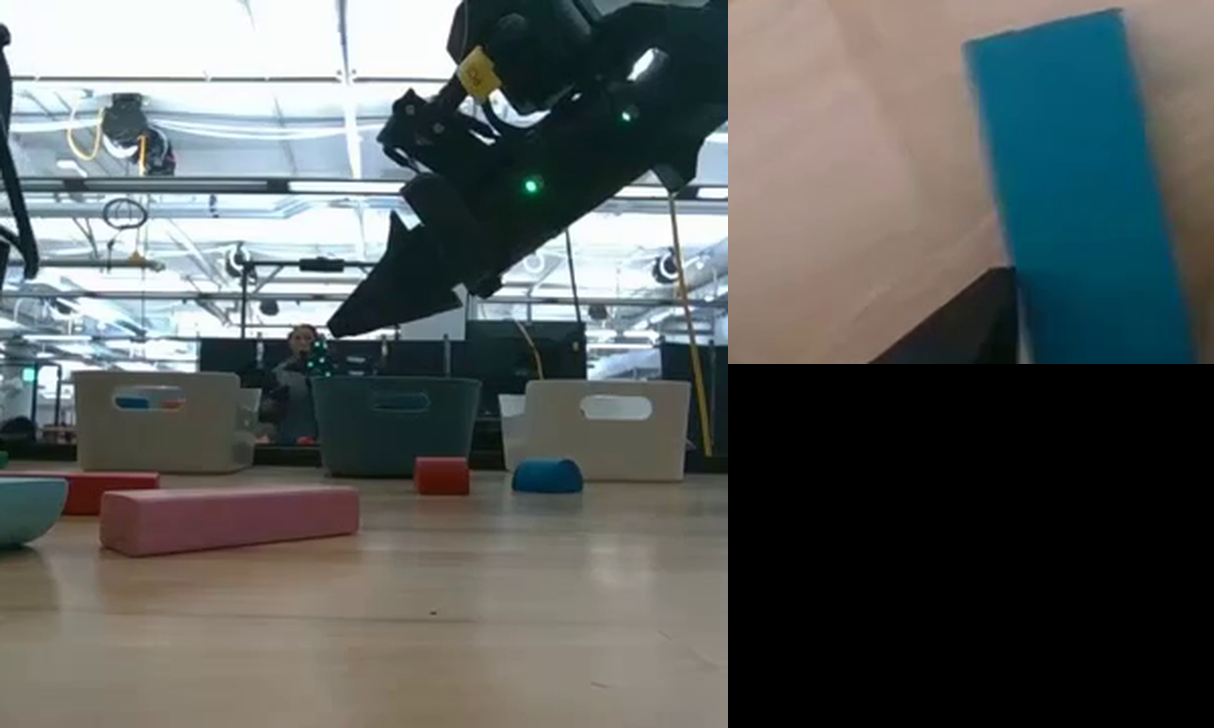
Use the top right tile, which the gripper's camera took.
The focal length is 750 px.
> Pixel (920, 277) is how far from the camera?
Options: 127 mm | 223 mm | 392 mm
127 mm
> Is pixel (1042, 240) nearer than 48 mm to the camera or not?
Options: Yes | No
No
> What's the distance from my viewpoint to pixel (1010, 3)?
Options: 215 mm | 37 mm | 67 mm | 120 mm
120 mm
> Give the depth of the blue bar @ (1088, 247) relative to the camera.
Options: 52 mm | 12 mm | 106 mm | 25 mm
106 mm
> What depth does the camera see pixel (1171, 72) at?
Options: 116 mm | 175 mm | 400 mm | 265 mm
116 mm
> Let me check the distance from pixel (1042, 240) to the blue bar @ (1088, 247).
7 mm
